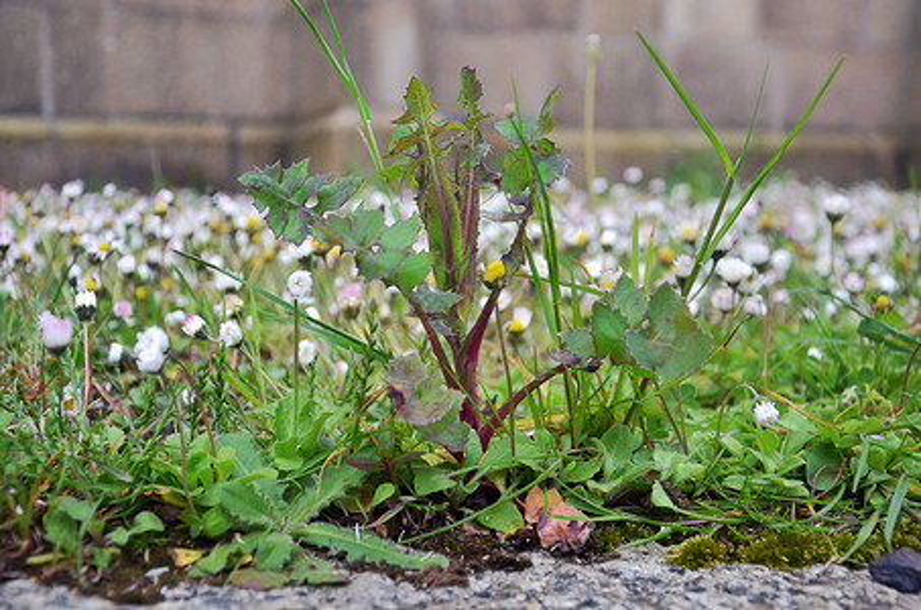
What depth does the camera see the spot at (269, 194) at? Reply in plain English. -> The distance between the lens and the spot at (269, 194) is 606 mm.
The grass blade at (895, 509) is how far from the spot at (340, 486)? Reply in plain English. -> As the crow flies, the spot at (340, 486) to the grass blade at (895, 509) is 248 mm.
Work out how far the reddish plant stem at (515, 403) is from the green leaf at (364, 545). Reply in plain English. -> The segment joining the reddish plant stem at (515, 403) and the green leaf at (364, 545) has a length of 99 mm.
